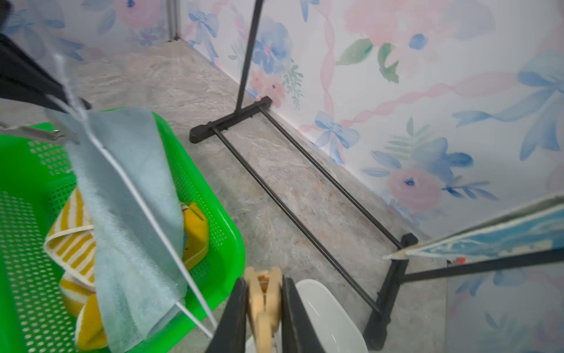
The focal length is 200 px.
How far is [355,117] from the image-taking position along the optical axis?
22.23 inches

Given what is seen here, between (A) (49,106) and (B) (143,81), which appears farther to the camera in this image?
(B) (143,81)

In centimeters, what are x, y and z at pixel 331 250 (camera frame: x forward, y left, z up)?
(47.8, -15.0, -16.6)

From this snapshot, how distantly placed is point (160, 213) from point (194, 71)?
1.734ft

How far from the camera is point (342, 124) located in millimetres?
597

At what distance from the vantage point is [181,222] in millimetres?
326

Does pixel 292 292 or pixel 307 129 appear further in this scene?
pixel 307 129

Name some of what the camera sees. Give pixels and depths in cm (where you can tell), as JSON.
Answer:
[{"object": "tan wooden clothespin", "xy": [265, 303], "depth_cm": 7.6}, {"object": "grey clothespin", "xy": [37, 133]}]

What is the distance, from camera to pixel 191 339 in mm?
313

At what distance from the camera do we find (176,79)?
2.021ft

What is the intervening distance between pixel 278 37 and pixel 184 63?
33.1 cm

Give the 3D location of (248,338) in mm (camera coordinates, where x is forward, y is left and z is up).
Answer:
(61, 6, -47)

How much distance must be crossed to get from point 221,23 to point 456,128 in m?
0.714

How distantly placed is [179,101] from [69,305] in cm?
47.6

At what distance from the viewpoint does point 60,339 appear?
0.246 metres

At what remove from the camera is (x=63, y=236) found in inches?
11.30

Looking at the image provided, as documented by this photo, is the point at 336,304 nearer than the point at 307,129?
Yes

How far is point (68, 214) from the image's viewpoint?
0.291 m
